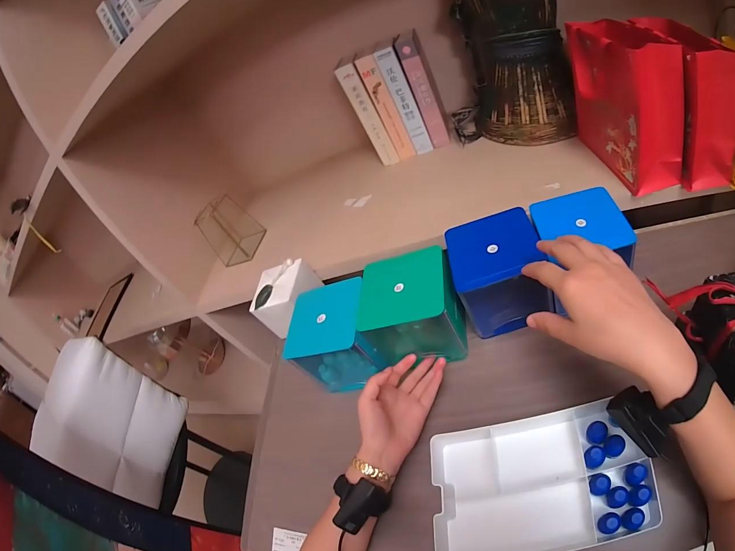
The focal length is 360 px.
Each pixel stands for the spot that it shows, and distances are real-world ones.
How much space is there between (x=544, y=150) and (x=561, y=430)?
51.3 centimetres

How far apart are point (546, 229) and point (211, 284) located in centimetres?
79.1

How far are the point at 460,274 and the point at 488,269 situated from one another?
0.035m

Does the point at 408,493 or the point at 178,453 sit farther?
the point at 178,453

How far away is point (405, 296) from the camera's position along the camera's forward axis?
0.457 m

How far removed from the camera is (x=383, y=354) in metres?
0.545

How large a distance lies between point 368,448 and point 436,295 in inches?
8.19

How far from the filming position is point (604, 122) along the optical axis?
44.9cm

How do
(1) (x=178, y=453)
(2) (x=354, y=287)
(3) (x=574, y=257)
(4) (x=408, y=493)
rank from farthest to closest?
(1) (x=178, y=453) → (2) (x=354, y=287) → (4) (x=408, y=493) → (3) (x=574, y=257)

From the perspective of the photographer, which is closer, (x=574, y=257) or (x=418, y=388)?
(x=574, y=257)

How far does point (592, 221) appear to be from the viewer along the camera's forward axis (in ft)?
1.257

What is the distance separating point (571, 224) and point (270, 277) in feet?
1.681

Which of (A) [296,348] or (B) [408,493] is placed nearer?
(B) [408,493]

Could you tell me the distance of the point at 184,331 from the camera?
131.0 centimetres

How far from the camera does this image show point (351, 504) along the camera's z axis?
13.17 inches

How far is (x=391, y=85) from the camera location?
0.665m

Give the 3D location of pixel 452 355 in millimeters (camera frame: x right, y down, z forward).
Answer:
(120, 115, 488)

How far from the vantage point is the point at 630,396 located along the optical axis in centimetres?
22.9

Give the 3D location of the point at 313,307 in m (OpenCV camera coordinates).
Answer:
(-0.081, 0.047, 0.522)

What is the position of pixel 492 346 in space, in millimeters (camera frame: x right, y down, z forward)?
(178, 102, 481)

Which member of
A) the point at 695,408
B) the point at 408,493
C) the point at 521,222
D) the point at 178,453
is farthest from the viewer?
the point at 178,453

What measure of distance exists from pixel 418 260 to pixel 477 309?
121 millimetres

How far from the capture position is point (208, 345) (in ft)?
4.997
